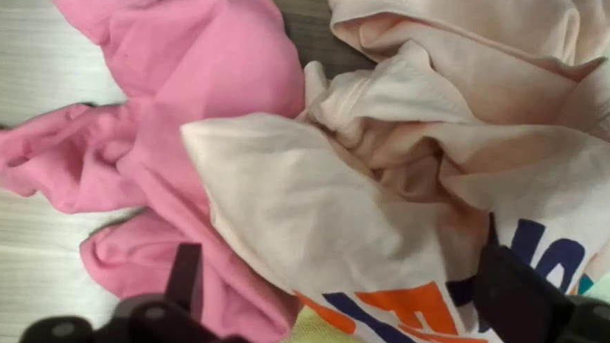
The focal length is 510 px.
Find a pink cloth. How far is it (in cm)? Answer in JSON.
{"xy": [169, 4], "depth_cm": 23.8}
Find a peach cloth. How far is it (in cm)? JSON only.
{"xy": [474, 145], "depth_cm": 22.0}
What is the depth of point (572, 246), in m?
0.192
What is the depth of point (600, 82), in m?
0.210
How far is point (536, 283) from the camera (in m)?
0.131
